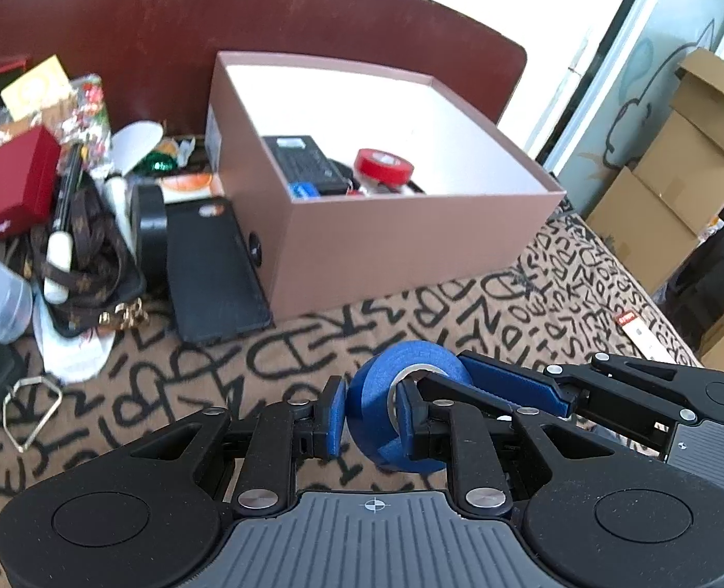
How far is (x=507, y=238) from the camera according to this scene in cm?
36.3

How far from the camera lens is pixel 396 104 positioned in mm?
489

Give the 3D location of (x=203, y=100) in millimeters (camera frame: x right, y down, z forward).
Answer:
(-179, -217, 371)

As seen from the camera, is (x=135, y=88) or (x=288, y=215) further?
(x=135, y=88)

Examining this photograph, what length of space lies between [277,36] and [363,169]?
0.190 m

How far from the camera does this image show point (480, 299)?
0.381 m

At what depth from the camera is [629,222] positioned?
1046mm

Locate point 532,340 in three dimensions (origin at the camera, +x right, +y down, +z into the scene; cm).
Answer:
(17.5, 4.8, 36.9)

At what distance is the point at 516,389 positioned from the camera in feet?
0.455

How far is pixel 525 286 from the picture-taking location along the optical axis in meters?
0.431

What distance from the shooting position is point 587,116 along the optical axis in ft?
2.449

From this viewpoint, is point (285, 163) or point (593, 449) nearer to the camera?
point (593, 449)

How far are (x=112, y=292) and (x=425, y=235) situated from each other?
22.5 centimetres

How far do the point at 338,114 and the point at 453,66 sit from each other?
0.641 feet

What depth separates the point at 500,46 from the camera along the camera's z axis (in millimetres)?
484

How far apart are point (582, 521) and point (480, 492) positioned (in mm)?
20

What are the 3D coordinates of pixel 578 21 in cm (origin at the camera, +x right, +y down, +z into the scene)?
(43.3, -55.1, 54.3)

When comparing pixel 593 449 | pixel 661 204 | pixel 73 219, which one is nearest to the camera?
pixel 593 449

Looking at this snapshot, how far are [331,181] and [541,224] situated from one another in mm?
224

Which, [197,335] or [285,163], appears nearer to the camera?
[197,335]

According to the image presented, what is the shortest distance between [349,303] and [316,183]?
0.389ft

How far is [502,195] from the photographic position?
290 millimetres

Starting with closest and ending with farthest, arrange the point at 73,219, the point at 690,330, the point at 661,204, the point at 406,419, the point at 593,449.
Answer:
the point at 593,449 < the point at 406,419 < the point at 73,219 < the point at 661,204 < the point at 690,330
